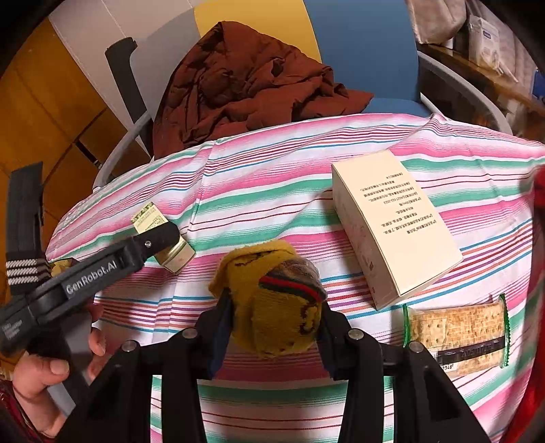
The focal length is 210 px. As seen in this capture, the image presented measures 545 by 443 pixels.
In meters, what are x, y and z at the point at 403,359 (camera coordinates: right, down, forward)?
(0.053, 0.049, 0.062)

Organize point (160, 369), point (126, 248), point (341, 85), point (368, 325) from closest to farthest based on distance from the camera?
1. point (160, 369)
2. point (126, 248)
3. point (368, 325)
4. point (341, 85)

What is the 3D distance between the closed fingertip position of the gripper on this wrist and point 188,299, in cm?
8.4

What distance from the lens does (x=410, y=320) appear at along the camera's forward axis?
107mm

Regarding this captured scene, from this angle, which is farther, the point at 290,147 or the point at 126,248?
the point at 290,147

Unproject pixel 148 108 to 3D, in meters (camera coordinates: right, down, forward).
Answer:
(-0.549, -0.581, 0.684)

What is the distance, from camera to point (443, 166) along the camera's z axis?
0.160 m

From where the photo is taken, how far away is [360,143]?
202 millimetres

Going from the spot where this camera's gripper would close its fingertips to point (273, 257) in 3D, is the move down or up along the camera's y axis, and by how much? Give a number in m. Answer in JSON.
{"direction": "up", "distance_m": 0.026}

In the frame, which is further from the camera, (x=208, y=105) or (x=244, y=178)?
(x=208, y=105)

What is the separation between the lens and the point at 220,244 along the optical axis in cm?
18.8

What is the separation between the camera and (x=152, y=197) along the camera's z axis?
0.263m

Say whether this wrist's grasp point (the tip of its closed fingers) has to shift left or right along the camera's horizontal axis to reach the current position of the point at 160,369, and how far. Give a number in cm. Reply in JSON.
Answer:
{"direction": "left", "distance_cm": 4.5}

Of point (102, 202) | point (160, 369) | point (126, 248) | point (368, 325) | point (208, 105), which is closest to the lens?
point (160, 369)

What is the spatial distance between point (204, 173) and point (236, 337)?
0.663ft

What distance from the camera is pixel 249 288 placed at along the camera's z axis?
103 millimetres

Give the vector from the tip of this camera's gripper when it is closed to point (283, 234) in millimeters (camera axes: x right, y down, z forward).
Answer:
(9, -39, 40)

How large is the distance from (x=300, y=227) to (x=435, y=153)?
0.184 metres

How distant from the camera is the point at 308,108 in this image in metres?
0.422

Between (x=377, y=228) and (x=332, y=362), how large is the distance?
2.86 inches

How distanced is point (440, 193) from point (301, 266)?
0.541 feet

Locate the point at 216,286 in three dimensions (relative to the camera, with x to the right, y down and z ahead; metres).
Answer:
(-0.034, 0.030, 0.126)

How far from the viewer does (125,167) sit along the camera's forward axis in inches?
42.63

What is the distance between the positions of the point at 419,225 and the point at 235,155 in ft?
0.728

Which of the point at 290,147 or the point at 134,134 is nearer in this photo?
the point at 290,147

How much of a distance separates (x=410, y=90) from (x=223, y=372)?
0.913 meters

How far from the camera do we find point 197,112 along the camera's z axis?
2.051 feet
